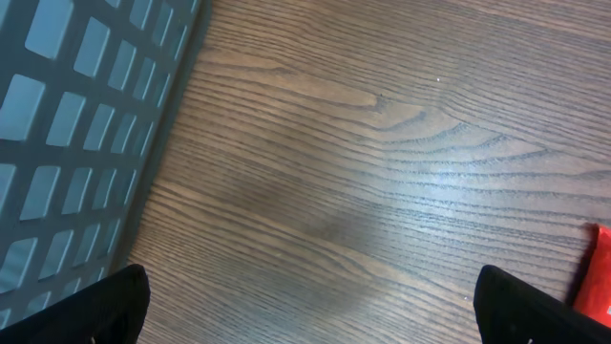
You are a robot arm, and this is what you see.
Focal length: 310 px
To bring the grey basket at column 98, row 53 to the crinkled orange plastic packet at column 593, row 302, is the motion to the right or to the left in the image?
Right
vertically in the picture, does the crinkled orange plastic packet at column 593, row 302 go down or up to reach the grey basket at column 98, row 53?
Up
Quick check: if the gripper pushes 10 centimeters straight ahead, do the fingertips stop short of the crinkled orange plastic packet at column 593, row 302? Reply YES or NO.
NO
